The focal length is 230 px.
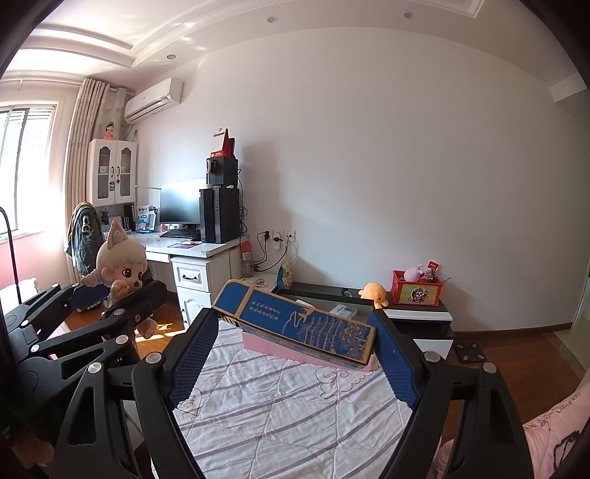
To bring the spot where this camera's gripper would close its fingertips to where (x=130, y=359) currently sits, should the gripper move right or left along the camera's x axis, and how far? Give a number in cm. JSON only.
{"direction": "left", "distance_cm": 7.3}

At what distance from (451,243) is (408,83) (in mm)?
1239

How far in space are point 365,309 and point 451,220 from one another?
1228 mm

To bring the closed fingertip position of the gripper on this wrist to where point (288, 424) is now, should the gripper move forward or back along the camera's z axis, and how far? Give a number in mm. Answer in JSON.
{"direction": "forward", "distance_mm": 151}

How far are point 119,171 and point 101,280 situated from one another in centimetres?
253.8

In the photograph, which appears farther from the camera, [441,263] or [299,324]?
[441,263]

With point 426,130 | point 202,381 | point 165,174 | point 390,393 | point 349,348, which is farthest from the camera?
point 165,174

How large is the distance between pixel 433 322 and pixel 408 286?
28.7 cm

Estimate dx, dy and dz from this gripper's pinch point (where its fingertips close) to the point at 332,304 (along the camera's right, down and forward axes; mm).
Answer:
(119, 112, 507)

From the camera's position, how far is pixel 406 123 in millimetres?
1264

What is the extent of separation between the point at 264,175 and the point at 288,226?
426mm

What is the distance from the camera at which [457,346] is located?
51.98 inches

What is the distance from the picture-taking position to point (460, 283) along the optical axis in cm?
136.5

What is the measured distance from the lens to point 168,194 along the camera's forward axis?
5.612 feet

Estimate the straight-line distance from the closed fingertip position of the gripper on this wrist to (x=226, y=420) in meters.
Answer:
0.289

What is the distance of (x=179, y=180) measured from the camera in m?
1.852

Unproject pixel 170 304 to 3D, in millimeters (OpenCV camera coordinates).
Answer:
(-1198, 524, 2006)

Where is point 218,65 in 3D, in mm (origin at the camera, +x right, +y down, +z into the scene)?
(-677, -1758, 1513)

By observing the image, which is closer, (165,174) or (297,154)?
(297,154)

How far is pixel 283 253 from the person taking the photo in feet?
5.515

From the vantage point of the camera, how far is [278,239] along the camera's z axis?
5.503ft

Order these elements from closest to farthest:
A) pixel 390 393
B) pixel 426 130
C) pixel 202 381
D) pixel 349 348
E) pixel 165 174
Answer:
pixel 349 348 < pixel 390 393 < pixel 202 381 < pixel 426 130 < pixel 165 174

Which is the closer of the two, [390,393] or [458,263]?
[390,393]

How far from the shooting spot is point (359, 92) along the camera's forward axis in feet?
4.267

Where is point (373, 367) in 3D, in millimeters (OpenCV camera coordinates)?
(171, 239, 405)

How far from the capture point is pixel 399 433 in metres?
0.236

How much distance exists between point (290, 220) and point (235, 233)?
0.411 meters
